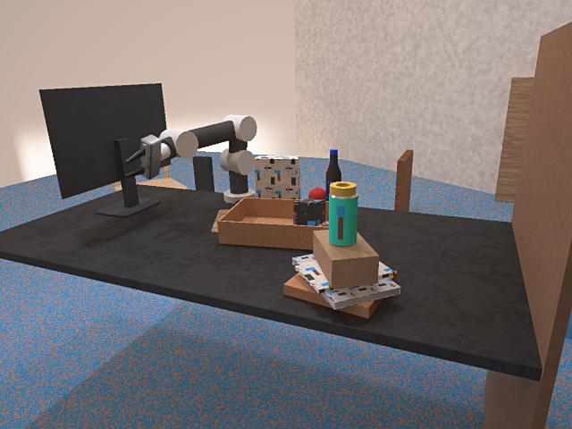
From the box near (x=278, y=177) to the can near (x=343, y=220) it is 0.65 m.
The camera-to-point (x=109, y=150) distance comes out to 1.57 m.
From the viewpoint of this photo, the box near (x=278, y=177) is 1.55 m away.
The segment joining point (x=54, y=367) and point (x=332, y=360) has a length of 1.25 m.
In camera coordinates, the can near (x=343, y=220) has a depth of 0.94 m.
